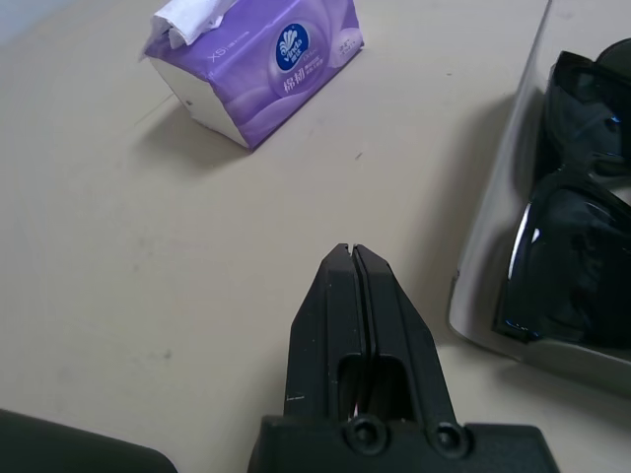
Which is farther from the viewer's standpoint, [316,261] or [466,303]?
[316,261]

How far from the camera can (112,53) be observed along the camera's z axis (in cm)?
46.2

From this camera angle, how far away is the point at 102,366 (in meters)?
0.208

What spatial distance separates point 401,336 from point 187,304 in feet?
0.511

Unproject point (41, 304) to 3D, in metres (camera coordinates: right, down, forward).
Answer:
(-0.180, 0.043, 0.252)

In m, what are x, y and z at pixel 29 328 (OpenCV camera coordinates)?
(-0.183, 0.056, 0.243)

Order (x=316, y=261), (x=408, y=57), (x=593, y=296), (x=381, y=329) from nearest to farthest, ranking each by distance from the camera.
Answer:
(x=381, y=329) → (x=593, y=296) → (x=316, y=261) → (x=408, y=57)

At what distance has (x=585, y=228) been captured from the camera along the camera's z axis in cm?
13.8

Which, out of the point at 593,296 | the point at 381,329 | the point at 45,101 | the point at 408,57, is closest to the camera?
the point at 381,329

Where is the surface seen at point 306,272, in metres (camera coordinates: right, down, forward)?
(-0.005, 0.017, 0.197)

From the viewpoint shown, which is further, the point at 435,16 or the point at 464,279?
the point at 435,16

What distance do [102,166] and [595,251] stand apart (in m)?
0.344

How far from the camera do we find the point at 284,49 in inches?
9.38

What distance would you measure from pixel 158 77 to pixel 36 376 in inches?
11.47

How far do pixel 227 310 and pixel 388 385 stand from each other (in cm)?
13.4

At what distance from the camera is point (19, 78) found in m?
0.530

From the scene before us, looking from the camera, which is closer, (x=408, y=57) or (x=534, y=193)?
(x=534, y=193)

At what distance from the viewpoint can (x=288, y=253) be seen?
20.7cm

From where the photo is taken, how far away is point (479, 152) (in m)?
0.201

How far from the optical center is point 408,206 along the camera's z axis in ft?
0.649

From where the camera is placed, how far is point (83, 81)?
0.446m

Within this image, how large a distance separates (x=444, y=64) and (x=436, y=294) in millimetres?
161

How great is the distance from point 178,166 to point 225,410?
18.4cm
